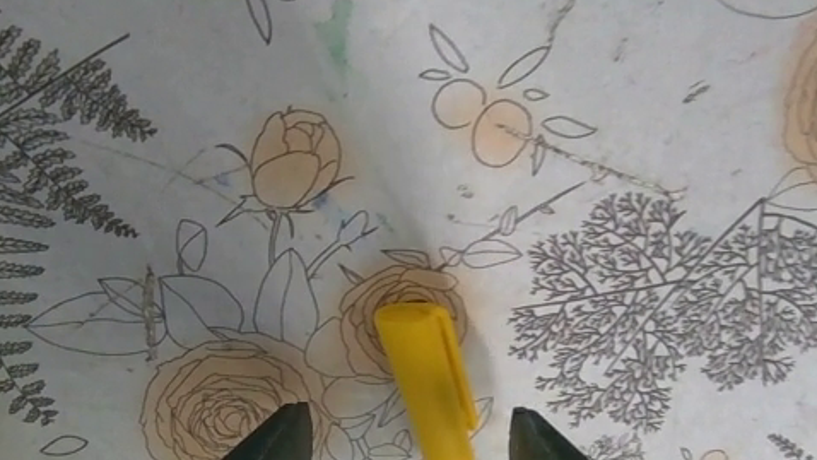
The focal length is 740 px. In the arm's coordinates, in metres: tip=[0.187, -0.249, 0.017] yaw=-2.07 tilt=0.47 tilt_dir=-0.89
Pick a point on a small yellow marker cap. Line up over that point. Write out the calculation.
Small yellow marker cap: at (412, 324)
Where the gripper would land: (409, 407)
Gap right in the picture ≈ 0.001 m
Gap up in the picture ≈ 0.020 m
Picture right, in the arm's axes = (cos(yaw), sin(yaw)) = (cos(-2.07), sin(-2.07)) = (-0.479, -0.878)
Picture up, in the arm's axes = (-sin(yaw), cos(yaw)) = (0.878, -0.479)
Move = gap right · picture right + gap up · picture up = 0.001 · (-0.479, -0.878) + 0.020 · (0.878, -0.479) = (0.017, -0.010) m
Goal = tip + move = (0.187, -0.249) + (0.017, -0.010) = (0.204, -0.259) m
Length of the move = √(0.017² + (-0.010)²) = 0.01972 m
Lined up to begin with (within 0.02 m)? 0.01972 < 0.02, so yes
